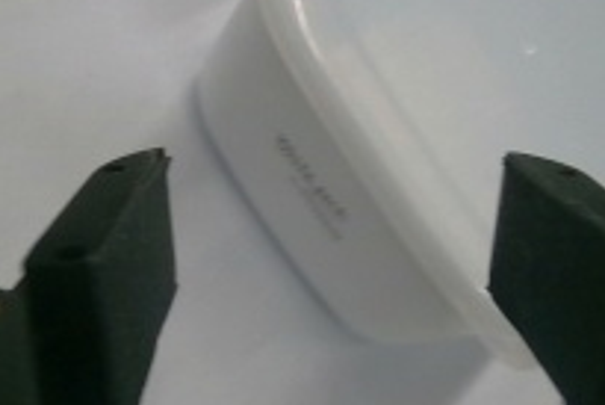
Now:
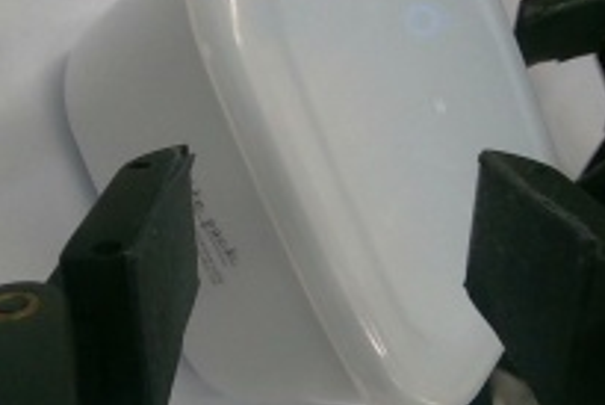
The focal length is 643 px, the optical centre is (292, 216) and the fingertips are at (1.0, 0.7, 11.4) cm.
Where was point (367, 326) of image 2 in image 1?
[466, 269]
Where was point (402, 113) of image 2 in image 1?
[490, 70]
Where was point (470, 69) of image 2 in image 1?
[570, 12]
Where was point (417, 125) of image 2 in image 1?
[507, 72]
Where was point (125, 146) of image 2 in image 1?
[253, 144]
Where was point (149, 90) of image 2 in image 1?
[261, 94]
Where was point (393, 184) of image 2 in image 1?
[485, 135]
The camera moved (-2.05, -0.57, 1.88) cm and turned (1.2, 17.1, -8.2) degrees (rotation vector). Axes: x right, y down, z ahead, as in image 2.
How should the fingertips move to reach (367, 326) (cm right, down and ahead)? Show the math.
In image 1: (466, 269)
Lens distortion: small
With the camera's turn undone = (466, 269) rotated by (-1.2, -17.1, 8.2) degrees = (261, 291)
Disparity in x = 261 − 367 = -106 px
Pixels from centre = 261 − 292 = -31 px
Depth = (focal length × move right − pixels from centre × move ahead) ÷ disparity = (643 × (-2.05) − (-31) × 1.88) ÷ (-106) = (-1318.15 − (-58.28)) ÷ (-106) = -1259.87 ÷ (-106) = 11.9 cm
Right of the camera = (x − centre x) × depth ÷ focal length = (367 − 292) × 11.9 ÷ 643 = 1.4 cm
Down from the camera = (y − centre y) × depth ÷ focal length = (326 − 216) × 11.9 ÷ 643 = 2.0 cm
From the fingertips = (right, down, depth) − fingertips = (1.4, 2.0, 11.9) − (1.0, 0.7, 11.4) = (0.4, 1.3, 0.5) cm
Between the fingers? maybe
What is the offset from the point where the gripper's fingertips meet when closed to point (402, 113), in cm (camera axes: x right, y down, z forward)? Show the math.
In image 1: (490, 70)
Lens distortion: small
With the camera's turn undone = (490, 70) rotated by (-1.2, -17.1, 8.2) degrees = (309, 106)
Disparity in x = 309 − 402 = -93 px
Pixels from centre = 309 − 292 = 17 px
Depth = (focal length × move right − pixels from centre × move ahead) ÷ disparity = (643 × (-2.05) − 17 × 1.88) ÷ (-93) = (-1318.15 − 31.96) ÷ (-93) = -1350.11 ÷ (-93) = 14.5 cm
Right of the camera = (x − centre x) × depth ÷ focal length = (402 − 292) × 14.5 ÷ 643 = 2.5 cm
Down from the camera = (y − centre y) × depth ÷ focal length = (113 − 216) × 14.5 ÷ 643 = -2.3 cm
From the fingertips = (right, down, depth) − fingertips = (2.5, -2.3, 14.5) − (1.0, 0.7, 11.4) = (1.5, -3.0, 3.1) cm
Between the fingers? no
